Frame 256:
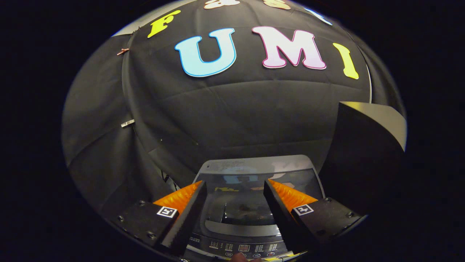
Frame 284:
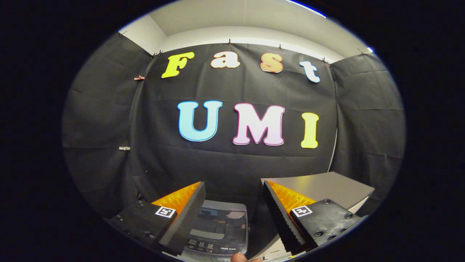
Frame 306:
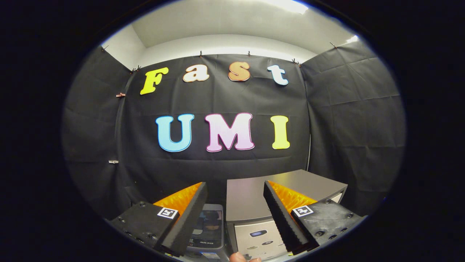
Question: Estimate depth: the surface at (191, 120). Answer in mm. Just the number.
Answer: 846

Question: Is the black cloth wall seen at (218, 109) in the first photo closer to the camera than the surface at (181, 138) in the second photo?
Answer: yes

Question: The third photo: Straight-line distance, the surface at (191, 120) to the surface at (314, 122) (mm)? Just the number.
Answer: 1077

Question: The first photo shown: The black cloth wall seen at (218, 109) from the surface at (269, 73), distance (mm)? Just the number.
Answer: 323

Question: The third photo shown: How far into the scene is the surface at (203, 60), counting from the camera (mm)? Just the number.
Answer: 918

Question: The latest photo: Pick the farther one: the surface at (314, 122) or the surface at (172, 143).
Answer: surface at (314, 122)

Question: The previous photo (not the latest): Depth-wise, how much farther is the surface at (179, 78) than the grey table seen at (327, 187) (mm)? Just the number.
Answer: 535

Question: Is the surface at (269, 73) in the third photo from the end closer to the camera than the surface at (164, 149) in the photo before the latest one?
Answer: yes

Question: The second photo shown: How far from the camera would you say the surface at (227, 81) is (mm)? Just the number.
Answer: 799

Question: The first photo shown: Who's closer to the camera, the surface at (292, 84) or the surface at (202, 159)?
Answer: surface at (292, 84)

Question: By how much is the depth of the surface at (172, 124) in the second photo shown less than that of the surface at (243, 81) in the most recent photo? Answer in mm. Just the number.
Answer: 148

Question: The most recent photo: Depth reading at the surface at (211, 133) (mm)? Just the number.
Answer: 856

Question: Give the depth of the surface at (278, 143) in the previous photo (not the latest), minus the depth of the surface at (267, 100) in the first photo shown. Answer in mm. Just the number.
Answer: 254

